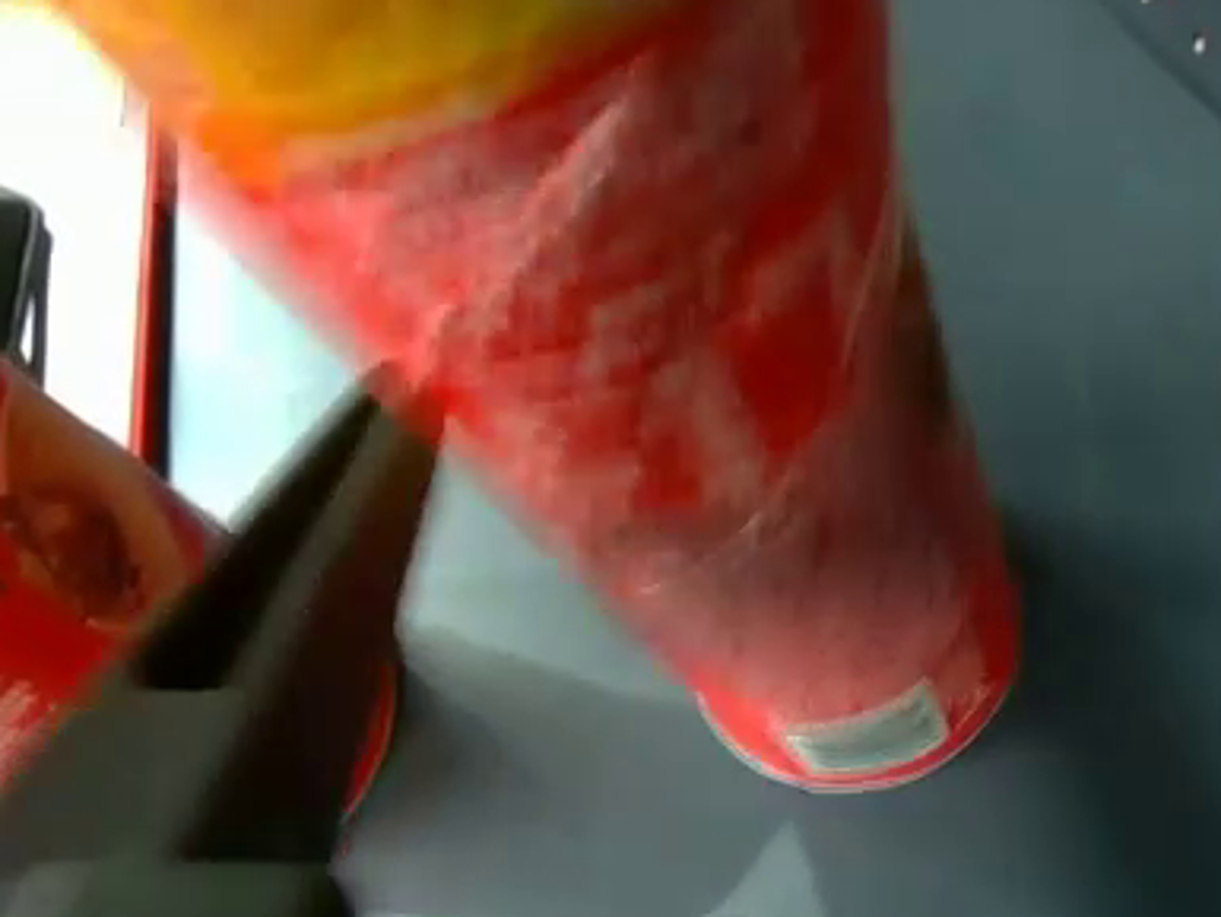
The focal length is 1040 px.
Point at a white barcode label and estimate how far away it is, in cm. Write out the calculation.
Location: (870, 740)
Edge pixels: (802, 761), (940, 714)
Size in pixels = sqrt((940 - 802)^2 + (761 - 714)^2) = 146 px
Real size: about 2.4 cm
Depth = focal length * real size / size in pixels = 1040 * 2.4 / 146 = 17.1 cm
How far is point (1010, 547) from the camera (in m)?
0.210
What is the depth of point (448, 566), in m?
0.241
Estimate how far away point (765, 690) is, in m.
0.144
